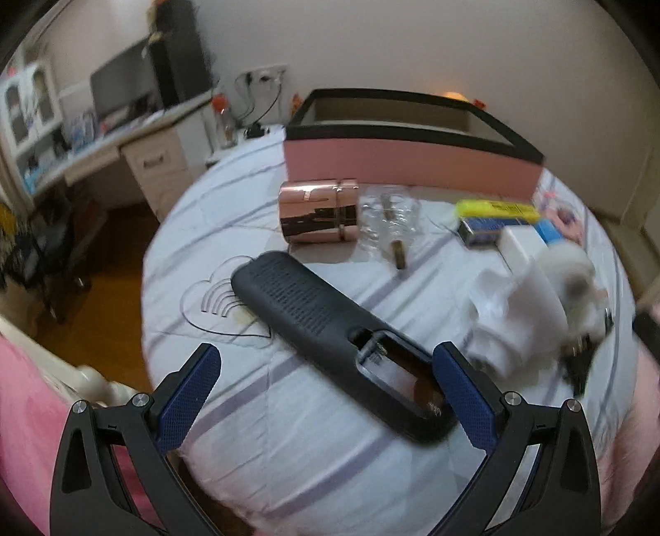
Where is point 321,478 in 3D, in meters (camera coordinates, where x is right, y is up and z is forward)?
(-0.003, -0.092, 0.083)

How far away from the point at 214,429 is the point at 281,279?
90 millimetres

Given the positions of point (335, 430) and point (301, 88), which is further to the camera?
point (301, 88)

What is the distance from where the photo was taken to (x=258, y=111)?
3.753 ft

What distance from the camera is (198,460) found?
3.37 inches

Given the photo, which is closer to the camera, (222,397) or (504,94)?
(222,397)

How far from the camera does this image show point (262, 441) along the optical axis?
0.312 ft

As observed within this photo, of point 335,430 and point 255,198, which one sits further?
point 255,198

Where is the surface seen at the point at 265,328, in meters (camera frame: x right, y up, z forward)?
(-0.036, -0.034, 0.136)

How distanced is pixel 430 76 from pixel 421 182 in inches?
49.43

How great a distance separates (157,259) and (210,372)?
136mm

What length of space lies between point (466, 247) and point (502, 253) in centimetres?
3.2

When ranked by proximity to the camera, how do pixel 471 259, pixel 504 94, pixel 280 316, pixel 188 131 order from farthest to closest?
pixel 504 94, pixel 188 131, pixel 471 259, pixel 280 316

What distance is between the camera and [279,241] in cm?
18.3

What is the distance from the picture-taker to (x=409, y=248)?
17.5 cm

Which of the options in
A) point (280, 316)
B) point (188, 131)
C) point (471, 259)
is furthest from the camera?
point (188, 131)

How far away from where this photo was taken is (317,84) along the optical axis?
105.4cm

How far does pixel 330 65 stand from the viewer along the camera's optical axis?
971 mm

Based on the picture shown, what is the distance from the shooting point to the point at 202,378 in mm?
87

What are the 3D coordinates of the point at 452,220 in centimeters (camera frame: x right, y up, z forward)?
(10.4, 4.0, 19.7)

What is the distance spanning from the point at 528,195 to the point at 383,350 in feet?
0.849

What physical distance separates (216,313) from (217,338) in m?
0.018

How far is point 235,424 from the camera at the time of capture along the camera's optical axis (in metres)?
0.100
